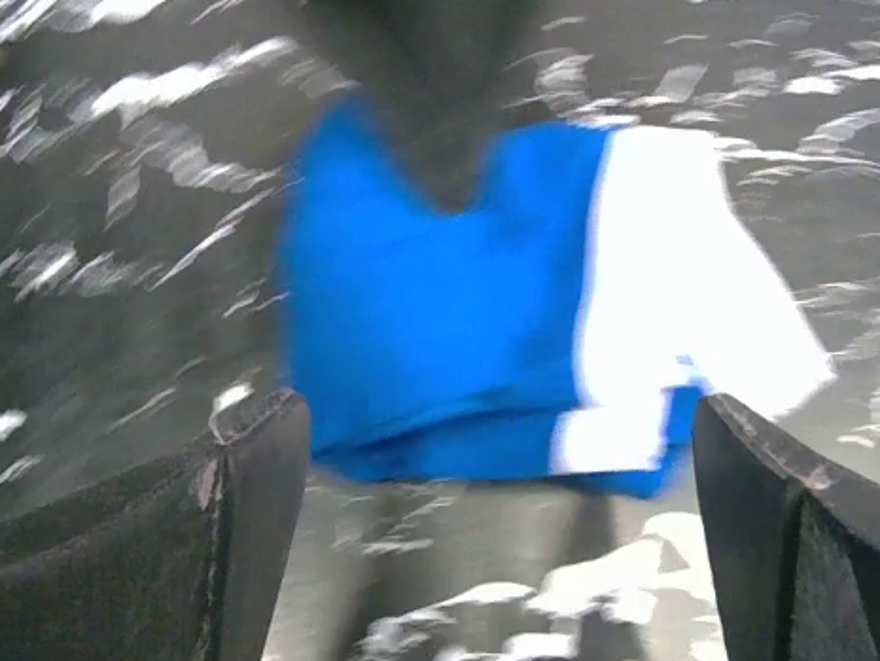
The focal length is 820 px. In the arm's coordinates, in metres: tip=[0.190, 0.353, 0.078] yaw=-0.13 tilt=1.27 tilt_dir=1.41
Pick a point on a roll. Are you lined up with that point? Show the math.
Roll: at (496, 317)
Where the gripper would land if lowered vertically: (485, 461)
Gap right in the image ≈ 0.002 m
Gap up in the image ≈ 0.033 m
Image right, in the arm's axes = (cos(yaw), sin(yaw)) = (cos(-0.13), sin(-0.13)) = (0.992, -0.130)
Image up, in the arm's axes = (-sin(yaw), cos(yaw)) = (0.130, 0.992)
Move = gap right × image right + gap up × image up = 0.002 × (0.992, -0.130) + 0.033 × (0.130, 0.992) = (0.006, 0.032) m
Goal = tip + move = (0.190, 0.353) + (0.006, 0.032) = (0.196, 0.385) m
Distance to move = √(0.006² + 0.032²) = 0.033 m
Lined up (within 0.02 m)? 0.033 ≥ 0.02, so no
